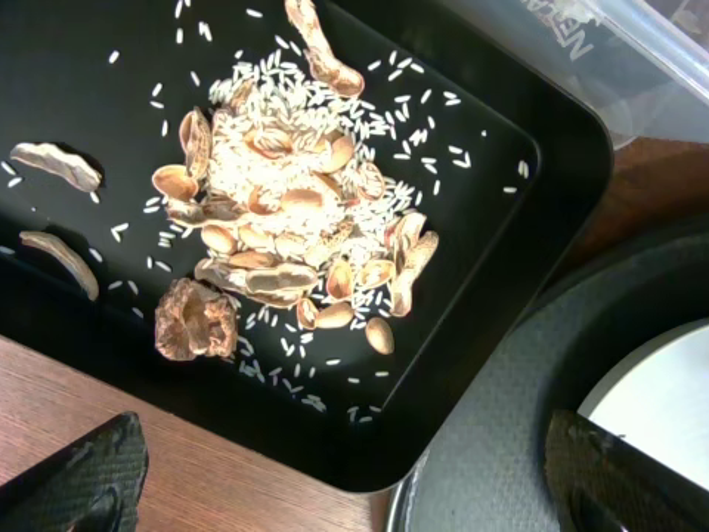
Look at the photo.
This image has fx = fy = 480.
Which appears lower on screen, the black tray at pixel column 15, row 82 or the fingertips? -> In the shot, the fingertips appear lower than the black tray at pixel column 15, row 82.
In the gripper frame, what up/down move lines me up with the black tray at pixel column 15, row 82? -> Move the gripper 2.2 inches up.
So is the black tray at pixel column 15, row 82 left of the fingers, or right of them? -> From what I can see, left.
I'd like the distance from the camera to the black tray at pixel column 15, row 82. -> Depth: 7.7 inches.
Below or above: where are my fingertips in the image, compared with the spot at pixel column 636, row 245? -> In the image, the fingertips are below the spot at pixel column 636, row 245.
